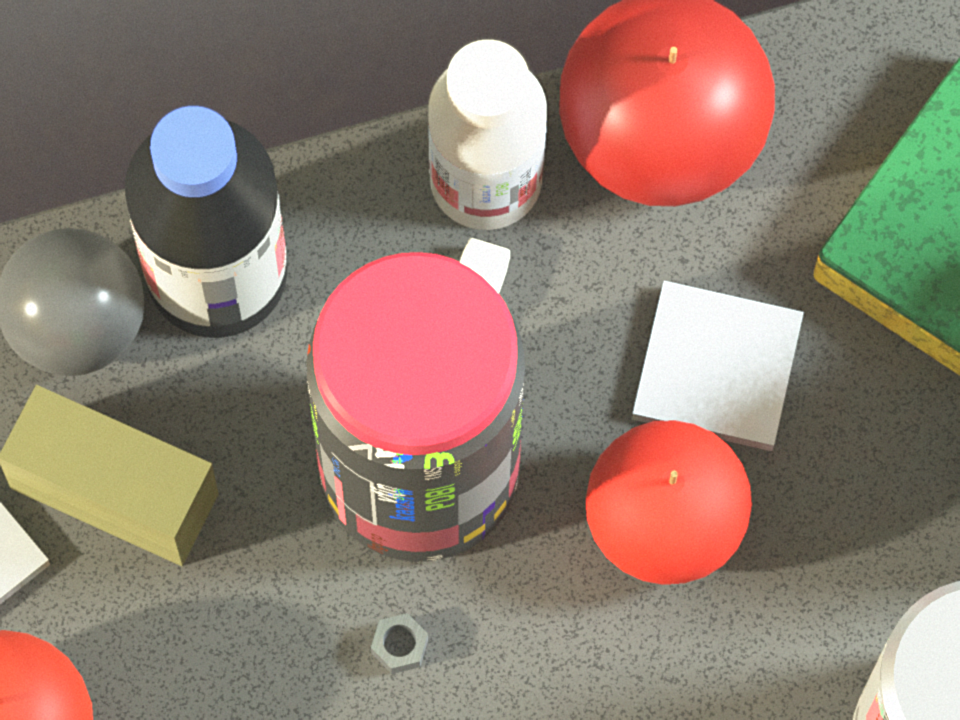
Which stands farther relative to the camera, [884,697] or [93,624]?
[93,624]

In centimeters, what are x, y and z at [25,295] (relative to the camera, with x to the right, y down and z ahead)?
(-17.1, -2.4, 136.7)

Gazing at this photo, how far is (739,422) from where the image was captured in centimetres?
140.0

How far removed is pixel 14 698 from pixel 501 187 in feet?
0.885

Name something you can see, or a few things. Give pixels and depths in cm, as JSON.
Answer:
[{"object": "nut", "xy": [394, 626], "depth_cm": 137.4}, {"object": "block", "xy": [109, 475], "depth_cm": 135.6}]

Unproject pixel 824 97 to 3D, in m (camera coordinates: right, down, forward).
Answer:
(0.138, -0.105, 1.450)

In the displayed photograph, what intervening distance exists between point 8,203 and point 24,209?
0.058 feet

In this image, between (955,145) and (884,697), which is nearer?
(884,697)

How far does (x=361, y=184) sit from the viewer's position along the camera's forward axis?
143.7cm

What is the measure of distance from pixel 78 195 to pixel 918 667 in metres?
0.950

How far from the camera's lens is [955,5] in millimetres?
1462

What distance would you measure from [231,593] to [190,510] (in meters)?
0.046

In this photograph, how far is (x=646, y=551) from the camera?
1344 mm

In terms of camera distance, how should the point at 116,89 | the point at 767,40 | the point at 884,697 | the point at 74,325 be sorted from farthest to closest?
the point at 116,89 → the point at 767,40 → the point at 74,325 → the point at 884,697

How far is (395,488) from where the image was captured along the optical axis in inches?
50.74

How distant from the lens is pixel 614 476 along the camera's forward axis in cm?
134.9

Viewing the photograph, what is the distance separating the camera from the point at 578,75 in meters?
1.387

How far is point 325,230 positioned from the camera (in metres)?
1.431
